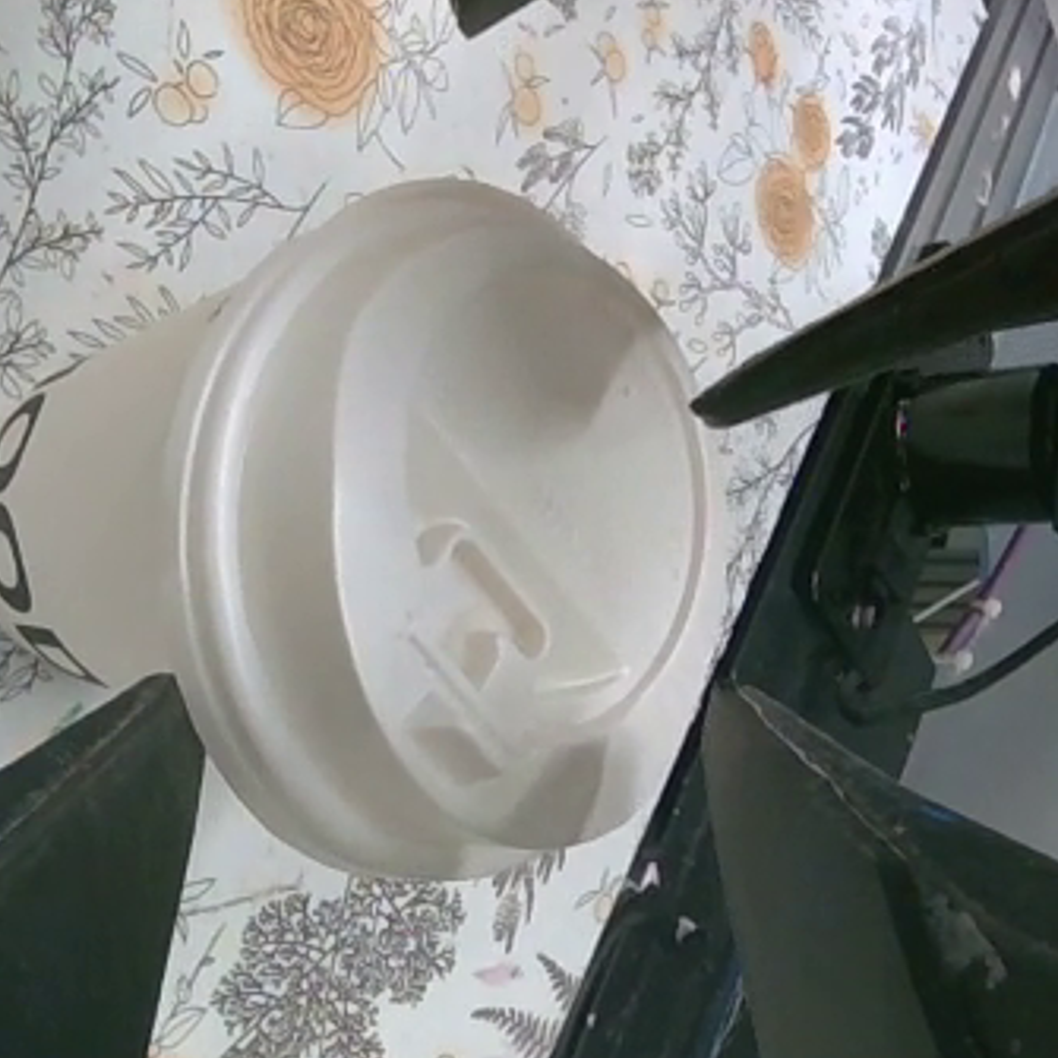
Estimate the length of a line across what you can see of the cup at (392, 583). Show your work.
Physical span ≈ 8.0 cm
Edge pixels: (227, 296), (545, 848)
Apparent span = sqrt((545 - 227)^2 + (848 - 296)^2) = 637 px
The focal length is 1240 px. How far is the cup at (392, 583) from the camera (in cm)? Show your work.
Depth = focal length * physical span / apparent span = 1240 * 8.0 / 637 = 15.6 cm
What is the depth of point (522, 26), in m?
0.35
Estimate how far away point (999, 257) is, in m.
0.12
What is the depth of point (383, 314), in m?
0.14
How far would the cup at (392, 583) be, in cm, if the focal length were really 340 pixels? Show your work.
Depth = focal length * physical span / apparent span = 340 * 8.0 / 637 = 4.3 cm
